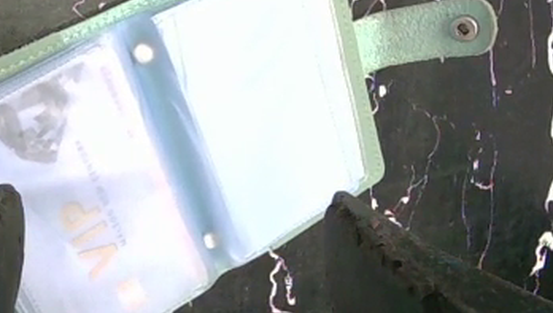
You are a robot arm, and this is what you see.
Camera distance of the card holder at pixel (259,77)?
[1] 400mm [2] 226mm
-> [2] 226mm
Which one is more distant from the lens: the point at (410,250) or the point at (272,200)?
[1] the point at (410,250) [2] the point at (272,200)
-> [2] the point at (272,200)
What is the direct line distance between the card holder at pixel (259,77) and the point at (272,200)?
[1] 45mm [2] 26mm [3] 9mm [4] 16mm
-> [1] 45mm
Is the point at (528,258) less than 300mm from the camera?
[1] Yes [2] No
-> [2] No
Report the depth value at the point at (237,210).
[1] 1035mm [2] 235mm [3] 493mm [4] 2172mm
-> [2] 235mm
